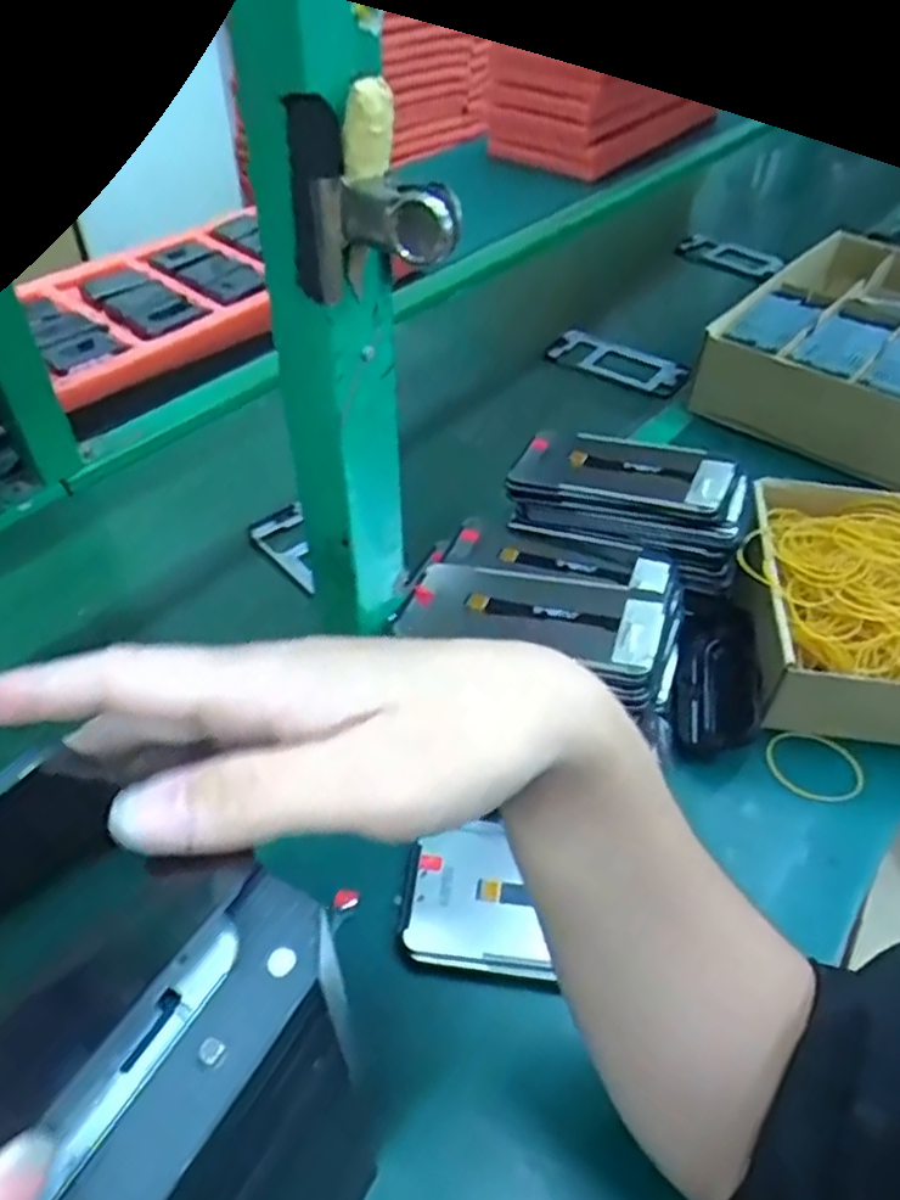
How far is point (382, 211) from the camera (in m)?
0.295
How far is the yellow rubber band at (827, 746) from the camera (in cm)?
51.4
